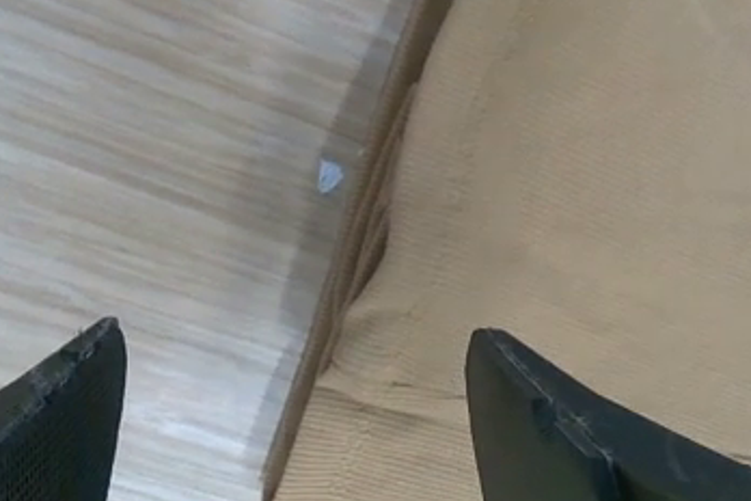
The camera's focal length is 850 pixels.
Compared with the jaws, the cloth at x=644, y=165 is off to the right.
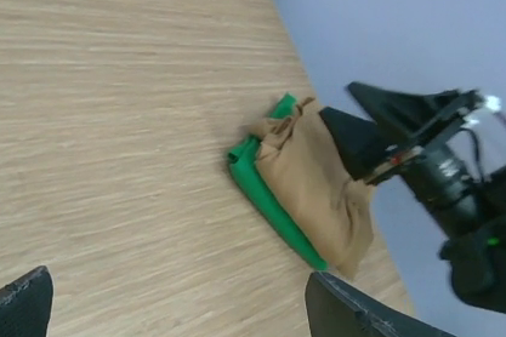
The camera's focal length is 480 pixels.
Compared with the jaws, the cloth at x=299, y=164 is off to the right.
